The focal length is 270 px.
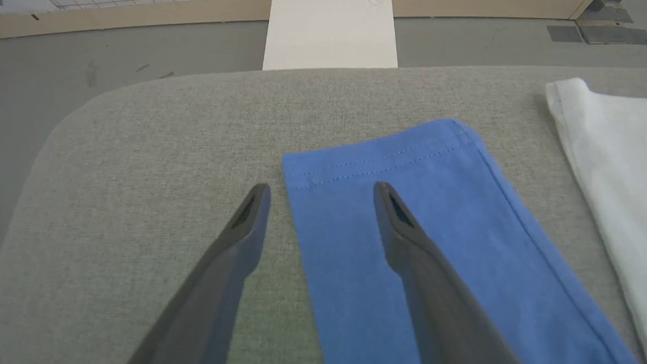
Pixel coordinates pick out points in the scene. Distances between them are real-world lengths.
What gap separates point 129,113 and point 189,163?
0.228 ft

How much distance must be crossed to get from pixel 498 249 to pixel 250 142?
133 millimetres

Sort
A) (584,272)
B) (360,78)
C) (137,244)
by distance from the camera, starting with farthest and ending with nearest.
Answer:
1. (360,78)
2. (137,244)
3. (584,272)

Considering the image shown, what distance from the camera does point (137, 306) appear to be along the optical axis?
0.13 m

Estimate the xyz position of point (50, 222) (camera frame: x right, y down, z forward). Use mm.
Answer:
(-166, 25, 152)

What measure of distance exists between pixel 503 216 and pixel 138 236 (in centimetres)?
18.1

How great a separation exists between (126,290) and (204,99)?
0.12 metres

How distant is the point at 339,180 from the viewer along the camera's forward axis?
5.39 inches

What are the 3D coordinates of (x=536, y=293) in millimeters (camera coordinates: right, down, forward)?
(87, 46, 113)

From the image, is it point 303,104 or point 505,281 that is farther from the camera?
point 303,104

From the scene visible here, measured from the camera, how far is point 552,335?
10.7 cm

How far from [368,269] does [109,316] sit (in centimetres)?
12.7

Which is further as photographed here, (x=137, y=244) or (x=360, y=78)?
(x=360, y=78)

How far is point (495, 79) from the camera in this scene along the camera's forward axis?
160 mm

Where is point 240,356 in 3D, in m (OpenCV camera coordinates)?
(-0.035, 0.074, 0.114)

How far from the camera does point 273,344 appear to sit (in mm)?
114

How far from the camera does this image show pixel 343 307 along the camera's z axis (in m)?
0.12

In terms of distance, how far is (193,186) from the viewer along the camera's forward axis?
145mm

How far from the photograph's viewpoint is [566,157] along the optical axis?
0.14m

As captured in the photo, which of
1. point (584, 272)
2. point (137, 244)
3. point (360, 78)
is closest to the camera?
point (584, 272)

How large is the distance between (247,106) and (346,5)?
419 millimetres

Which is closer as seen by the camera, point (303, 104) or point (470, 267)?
point (470, 267)

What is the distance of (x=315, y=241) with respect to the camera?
0.415 ft
